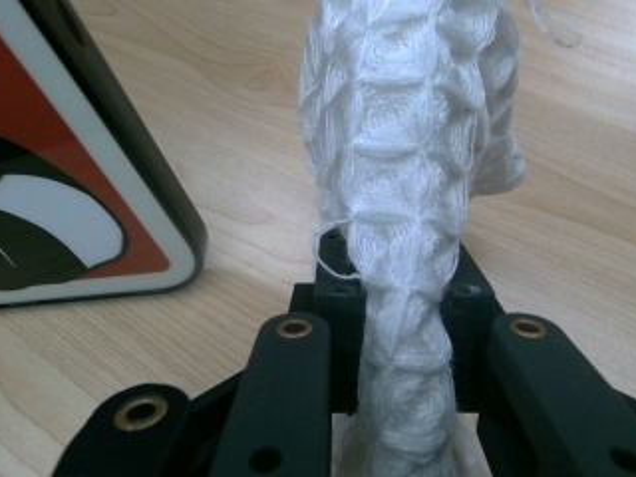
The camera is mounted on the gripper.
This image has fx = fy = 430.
The cloth @ 398,128 lies at roughly 7.5 cm from the camera.
In this image, the depth of pixel 16,422 is roughly 17.2 cm.
Along the camera's viewing axis, pixel 58,410 is 17.0 cm out.
Of pixel 90,318 and pixel 607,249, the more distant from the viewpoint is pixel 90,318.
